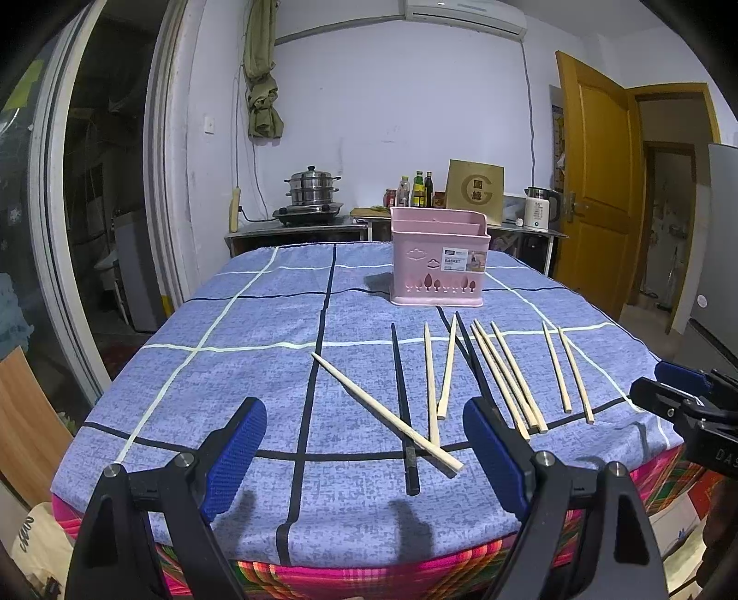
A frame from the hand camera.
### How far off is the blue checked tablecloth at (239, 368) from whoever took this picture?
27.7 cm

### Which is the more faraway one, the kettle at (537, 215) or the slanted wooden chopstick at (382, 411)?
the kettle

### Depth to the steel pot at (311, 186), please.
134.3 cm

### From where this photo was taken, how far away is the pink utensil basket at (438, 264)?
39.2 cm

